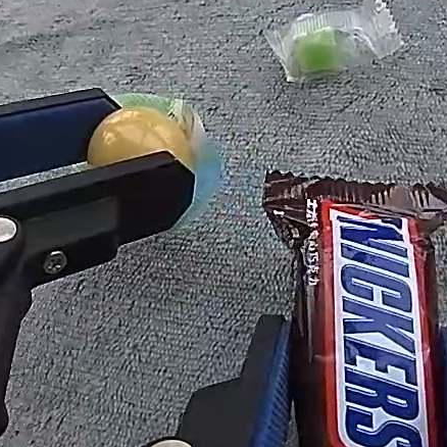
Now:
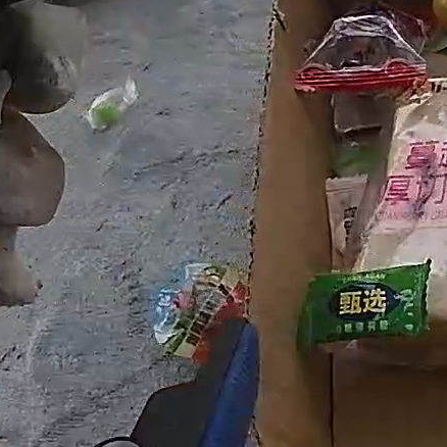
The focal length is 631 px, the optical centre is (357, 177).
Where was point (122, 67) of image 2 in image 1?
out of view
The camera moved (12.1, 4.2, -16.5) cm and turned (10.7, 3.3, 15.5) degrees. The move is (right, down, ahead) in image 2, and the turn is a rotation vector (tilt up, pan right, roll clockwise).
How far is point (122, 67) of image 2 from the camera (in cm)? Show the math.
Same point in image 1: out of view, so can't triangulate
Estimated depth ≈ 38.3 cm
